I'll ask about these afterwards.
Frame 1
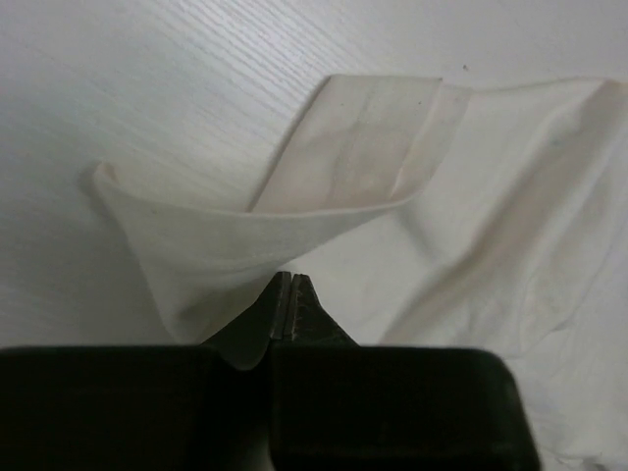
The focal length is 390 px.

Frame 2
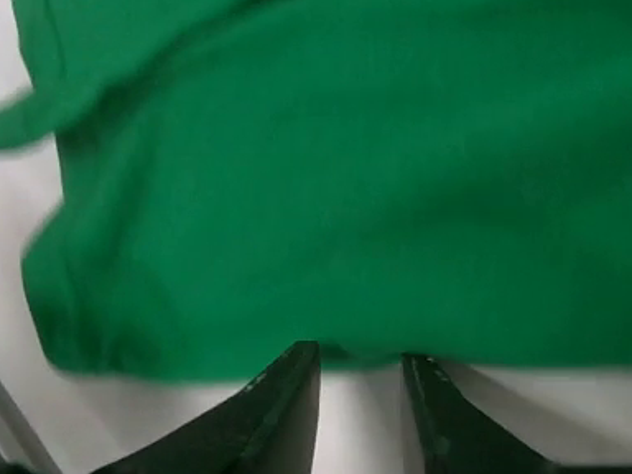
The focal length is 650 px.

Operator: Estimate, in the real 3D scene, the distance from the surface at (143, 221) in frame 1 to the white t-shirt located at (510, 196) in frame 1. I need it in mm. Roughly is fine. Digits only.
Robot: 154
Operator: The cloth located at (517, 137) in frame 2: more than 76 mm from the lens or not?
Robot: yep
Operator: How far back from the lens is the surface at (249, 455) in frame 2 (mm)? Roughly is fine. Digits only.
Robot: 87
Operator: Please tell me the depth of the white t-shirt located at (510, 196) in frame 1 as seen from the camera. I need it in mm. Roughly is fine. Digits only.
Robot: 173
